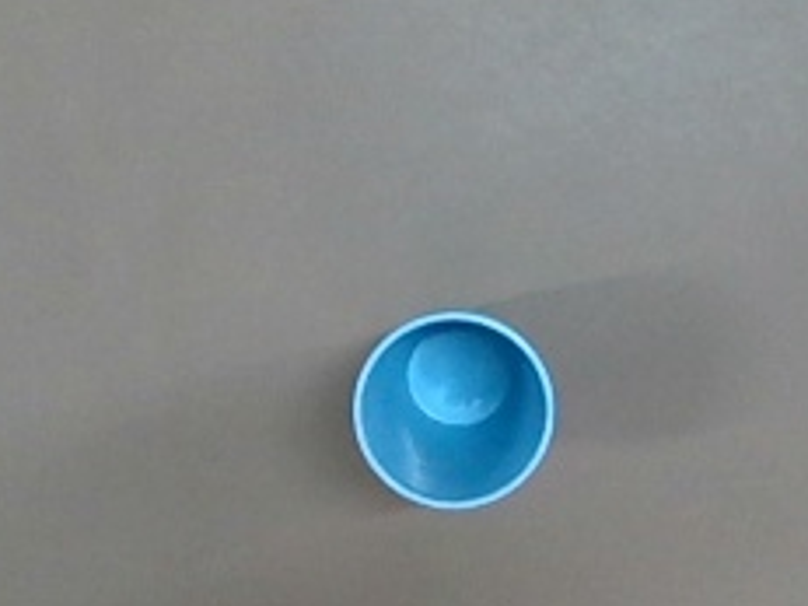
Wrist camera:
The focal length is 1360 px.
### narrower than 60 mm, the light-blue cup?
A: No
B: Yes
A

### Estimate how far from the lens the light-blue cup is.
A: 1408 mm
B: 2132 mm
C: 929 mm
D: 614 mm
D

